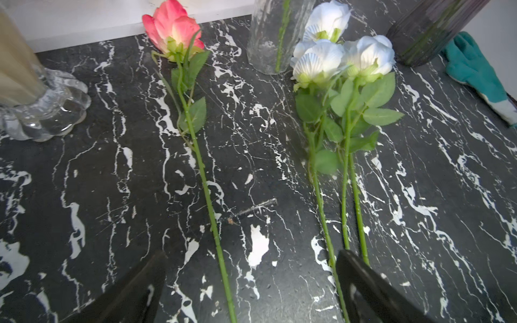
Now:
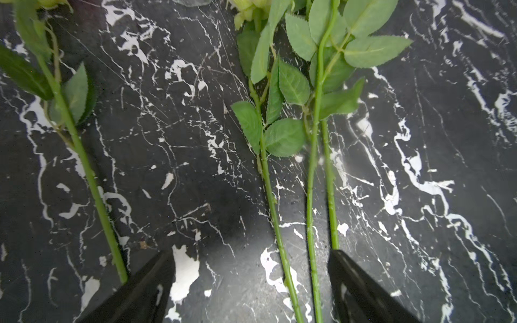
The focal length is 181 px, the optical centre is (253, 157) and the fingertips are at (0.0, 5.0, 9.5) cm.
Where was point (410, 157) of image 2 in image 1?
[407, 187]
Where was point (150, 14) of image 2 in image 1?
[241, 75]
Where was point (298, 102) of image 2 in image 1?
[335, 140]
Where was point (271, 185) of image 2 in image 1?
[319, 192]
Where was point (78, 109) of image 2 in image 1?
[197, 124]
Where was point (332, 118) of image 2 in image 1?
[355, 154]
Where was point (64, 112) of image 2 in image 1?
[190, 124]
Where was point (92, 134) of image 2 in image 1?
[201, 141]
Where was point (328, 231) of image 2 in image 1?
[357, 230]
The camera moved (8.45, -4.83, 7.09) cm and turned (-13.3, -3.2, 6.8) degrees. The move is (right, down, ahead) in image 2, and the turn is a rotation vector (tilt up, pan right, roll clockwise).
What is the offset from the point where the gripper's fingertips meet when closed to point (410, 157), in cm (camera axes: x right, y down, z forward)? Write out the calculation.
Match in image 1: (407, 187)
Lens distortion: small, but non-square pixels can throw off triangulation
Estimated depth ≈ 18.6 cm
Right of the camera ≈ 16.3 cm
Down from the camera ≈ 0.0 cm
From the fingertips = (right, down, depth) - fingertips = (16.3, 0.0, 18.6) - (0.0, 5.0, 9.5) = (16.3, -5.0, 9.1) cm
Between the fingers? no
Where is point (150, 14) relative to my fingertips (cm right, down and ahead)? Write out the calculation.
Match in image 1: (241, 75)
Lens distortion: small
Corrected for the turn = (241, 75) rotated by (13.3, 3.2, -6.8) degrees = (236, 20)
Parallax in x = 236 - 150 = 86 px
Pixels from centre = 236 - 253 = -17 px
Depth = (focal length * move right - pixels from centre * move ahead) / parallax = (181 * 8.45 - (-17) * 7.09) / 86 = (1529.45 - (-120.53)) / 86 = 1649.98 / 86 = 19.2 cm
Right of the camera ≈ -10.9 cm
Down from the camera ≈ -14.2 cm
From the fingertips = (right, down, depth) - fingertips = (-10.9, -14.2, 19.2) - (0.0, 5.0, 9.5) = (-10.9, -19.2, 9.7) cm
Between the fingers? no
